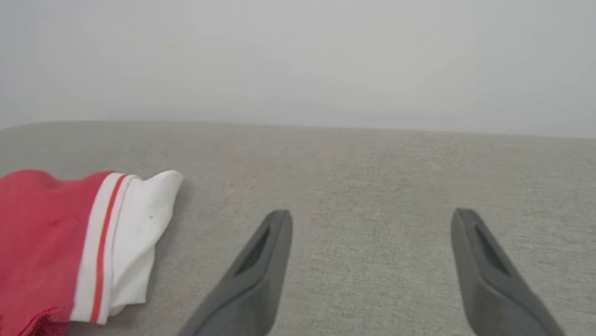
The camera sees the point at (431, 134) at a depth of 38.0 centimeters.
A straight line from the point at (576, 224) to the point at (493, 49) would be 28.4 centimeters long.
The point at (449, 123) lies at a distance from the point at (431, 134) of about 16.8 centimeters.
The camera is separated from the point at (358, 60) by 52.3 centimeters.
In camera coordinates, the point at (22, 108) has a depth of 79.6 centimeters.
